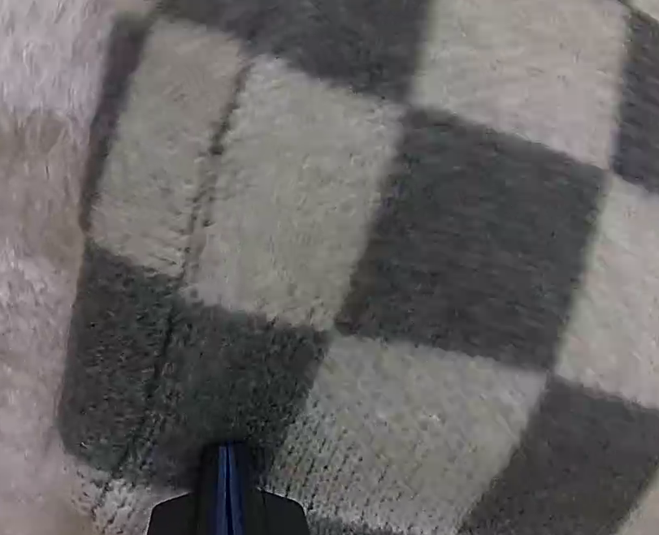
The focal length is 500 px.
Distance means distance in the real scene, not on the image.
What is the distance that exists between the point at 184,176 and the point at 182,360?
4.5cm

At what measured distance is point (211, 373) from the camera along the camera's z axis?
0.116 metres

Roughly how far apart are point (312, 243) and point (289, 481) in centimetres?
5.9

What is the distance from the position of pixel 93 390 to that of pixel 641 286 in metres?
0.154

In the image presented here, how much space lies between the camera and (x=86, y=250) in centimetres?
11.8

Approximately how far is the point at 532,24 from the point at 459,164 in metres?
0.049

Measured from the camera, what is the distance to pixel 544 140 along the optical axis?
11.8 centimetres

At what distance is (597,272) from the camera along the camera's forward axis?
0.121m

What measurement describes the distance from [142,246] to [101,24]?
0.219 ft

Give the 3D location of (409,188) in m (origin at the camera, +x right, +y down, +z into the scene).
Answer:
(0.019, -0.019, 0.117)

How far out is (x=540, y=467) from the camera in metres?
0.121

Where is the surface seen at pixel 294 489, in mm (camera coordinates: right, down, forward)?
(-7, 56, 118)

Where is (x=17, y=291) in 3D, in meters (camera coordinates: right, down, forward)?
(-0.086, 0.004, 0.119)

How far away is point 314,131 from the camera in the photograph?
117mm

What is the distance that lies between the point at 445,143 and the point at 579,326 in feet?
0.190

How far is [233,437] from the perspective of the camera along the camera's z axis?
0.117m

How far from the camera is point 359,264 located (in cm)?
11.8

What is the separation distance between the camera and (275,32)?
0.116m
